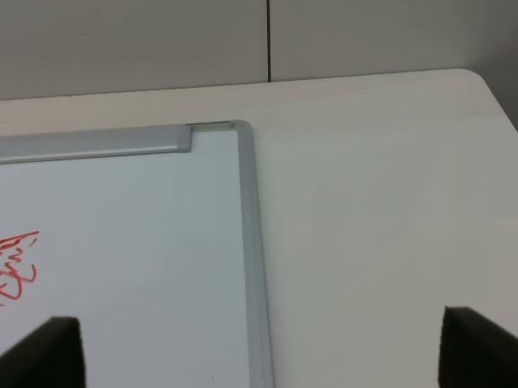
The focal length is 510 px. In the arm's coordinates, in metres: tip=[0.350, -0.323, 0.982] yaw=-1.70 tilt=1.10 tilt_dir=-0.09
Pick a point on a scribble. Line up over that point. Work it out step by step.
Scribble: at (7, 273)
Going straight down, the gripper lands: below the image
Error right in the image ≈ -0.246 m
Error up in the image ≈ 0.213 m
Image right, in the arm's axes = (cos(yaw), sin(yaw)) = (cos(-1.70), sin(-1.70)) = (-0.129, -0.992)
Image up, in the arm's axes = (-sin(yaw), cos(yaw)) = (0.992, -0.129)
Move = error right × image right + error up × image up = -0.246 × (-0.129, -0.992) + 0.213 × (0.992, -0.129) = (0.243, 0.217) m
Target = tip + move = (0.350, -0.323) + (0.243, 0.217) = (0.593, -0.106) m
Distance to move = √(0.243² + 0.217²) = 0.326 m
Lined up before the move (within 0.02 m)? 0.326 ≥ 0.02, so no
